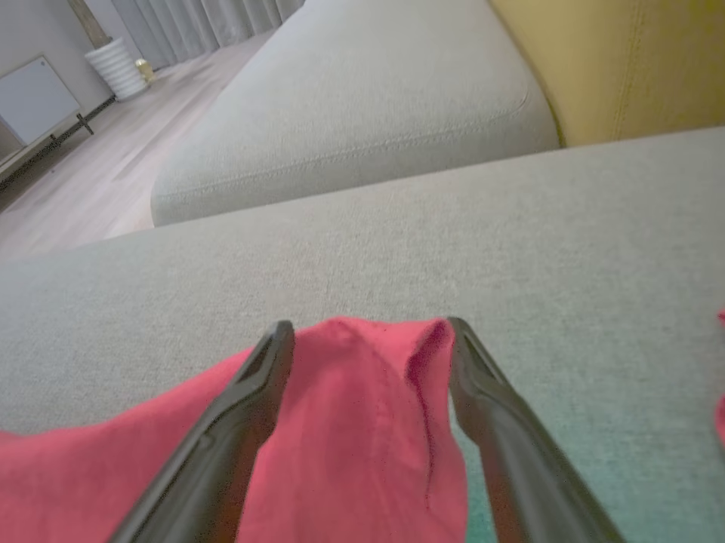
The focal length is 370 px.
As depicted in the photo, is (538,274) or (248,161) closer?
(538,274)

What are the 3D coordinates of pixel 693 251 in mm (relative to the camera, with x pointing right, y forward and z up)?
(152, 167, 9)

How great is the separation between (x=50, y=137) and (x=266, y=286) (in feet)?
10.493

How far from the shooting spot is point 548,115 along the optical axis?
43.7cm

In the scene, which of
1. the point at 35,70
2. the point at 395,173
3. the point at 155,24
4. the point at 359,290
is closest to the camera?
the point at 359,290

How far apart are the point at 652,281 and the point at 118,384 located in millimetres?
273

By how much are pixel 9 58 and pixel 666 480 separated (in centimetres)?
348.8

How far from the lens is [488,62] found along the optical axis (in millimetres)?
491

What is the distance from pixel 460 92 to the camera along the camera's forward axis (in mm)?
445

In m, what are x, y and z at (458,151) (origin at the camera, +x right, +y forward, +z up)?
(0.106, 0.424, 0.133)

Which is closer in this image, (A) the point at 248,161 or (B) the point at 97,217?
(A) the point at 248,161

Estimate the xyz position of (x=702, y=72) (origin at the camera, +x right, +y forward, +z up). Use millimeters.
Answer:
(279, 303, 164)

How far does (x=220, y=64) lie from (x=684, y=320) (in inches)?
134.59

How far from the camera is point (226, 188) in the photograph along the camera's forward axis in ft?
1.622

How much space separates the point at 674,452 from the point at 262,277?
0.215 meters

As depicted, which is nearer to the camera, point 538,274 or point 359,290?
point 538,274

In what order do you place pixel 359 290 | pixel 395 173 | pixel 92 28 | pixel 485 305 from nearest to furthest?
1. pixel 485 305
2. pixel 359 290
3. pixel 395 173
4. pixel 92 28

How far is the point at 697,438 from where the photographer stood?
0.368ft

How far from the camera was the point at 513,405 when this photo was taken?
74mm

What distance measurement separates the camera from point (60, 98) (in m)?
2.288

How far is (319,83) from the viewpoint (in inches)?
21.44

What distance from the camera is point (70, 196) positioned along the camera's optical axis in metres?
1.722

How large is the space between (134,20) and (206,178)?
3969mm
